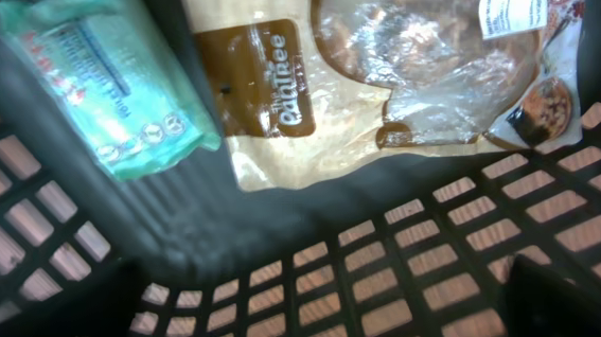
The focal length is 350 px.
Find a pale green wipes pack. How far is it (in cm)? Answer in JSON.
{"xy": [84, 35], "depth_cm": 18.5}
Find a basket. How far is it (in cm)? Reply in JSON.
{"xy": [310, 265], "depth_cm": 23.8}
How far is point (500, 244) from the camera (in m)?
0.184
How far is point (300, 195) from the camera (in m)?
0.255
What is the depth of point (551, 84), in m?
0.212
